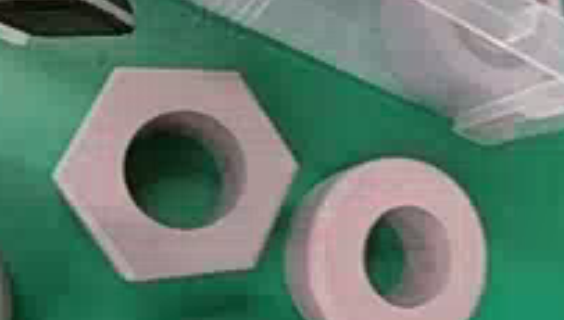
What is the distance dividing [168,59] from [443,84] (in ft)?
0.46

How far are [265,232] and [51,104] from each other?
0.377 ft

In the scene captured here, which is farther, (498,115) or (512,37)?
(498,115)

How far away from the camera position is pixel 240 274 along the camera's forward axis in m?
0.31

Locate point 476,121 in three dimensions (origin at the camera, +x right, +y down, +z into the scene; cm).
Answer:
(10.9, -2.2, 32.7)

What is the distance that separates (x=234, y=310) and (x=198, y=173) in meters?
0.07

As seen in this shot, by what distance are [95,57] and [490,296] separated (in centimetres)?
25.6

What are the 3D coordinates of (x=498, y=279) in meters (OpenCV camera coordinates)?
(0.135, 0.075, 0.356)

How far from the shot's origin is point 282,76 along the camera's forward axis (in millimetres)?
333

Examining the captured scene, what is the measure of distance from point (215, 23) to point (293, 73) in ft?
0.15

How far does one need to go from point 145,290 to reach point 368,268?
0.385 ft

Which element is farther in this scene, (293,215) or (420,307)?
(293,215)

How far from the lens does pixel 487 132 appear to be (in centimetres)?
34.0

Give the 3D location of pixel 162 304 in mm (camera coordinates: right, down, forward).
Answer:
(-55, 69, 297)

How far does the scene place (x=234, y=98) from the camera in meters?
0.27

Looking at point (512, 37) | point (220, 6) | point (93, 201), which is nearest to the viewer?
point (512, 37)

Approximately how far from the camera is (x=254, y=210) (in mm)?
268

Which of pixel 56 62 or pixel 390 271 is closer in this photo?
pixel 56 62

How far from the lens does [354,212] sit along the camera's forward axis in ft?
0.92

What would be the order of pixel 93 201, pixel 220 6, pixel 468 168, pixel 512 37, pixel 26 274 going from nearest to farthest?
pixel 512 37
pixel 93 201
pixel 26 274
pixel 220 6
pixel 468 168

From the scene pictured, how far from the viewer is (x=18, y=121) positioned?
0.958 feet

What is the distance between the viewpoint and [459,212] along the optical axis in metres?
0.30

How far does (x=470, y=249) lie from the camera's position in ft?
0.97
